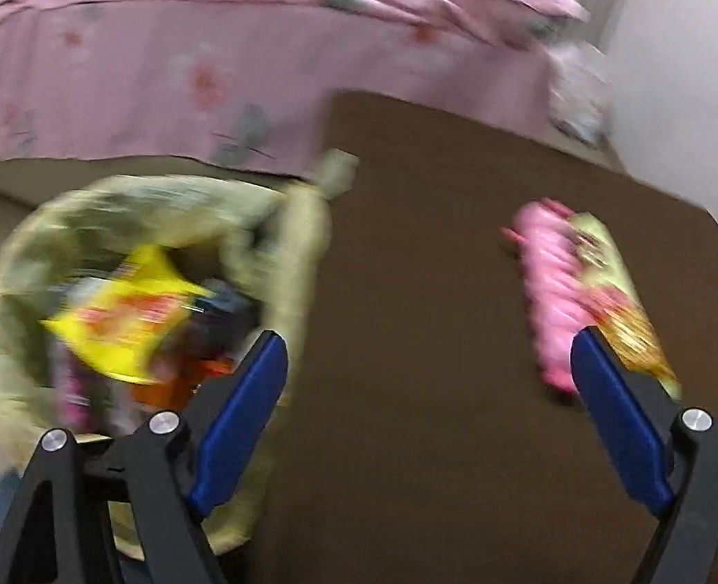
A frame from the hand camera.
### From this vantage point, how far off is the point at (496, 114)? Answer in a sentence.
The point at (496, 114) is at a depth of 48.5 centimetres.

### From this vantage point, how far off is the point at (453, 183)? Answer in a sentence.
The point at (453, 183) is at a depth of 32.9 centimetres.

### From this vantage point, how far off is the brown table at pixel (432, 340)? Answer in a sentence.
The brown table at pixel (432, 340) is at a depth of 22.2 centimetres.

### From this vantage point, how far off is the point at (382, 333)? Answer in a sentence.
The point at (382, 333) is at a depth of 21.9 centimetres.

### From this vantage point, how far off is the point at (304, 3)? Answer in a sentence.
The point at (304, 3) is at a depth of 43.3 centimetres.

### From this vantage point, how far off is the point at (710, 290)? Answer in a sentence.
The point at (710, 290) is at a depth of 32.3 centimetres.

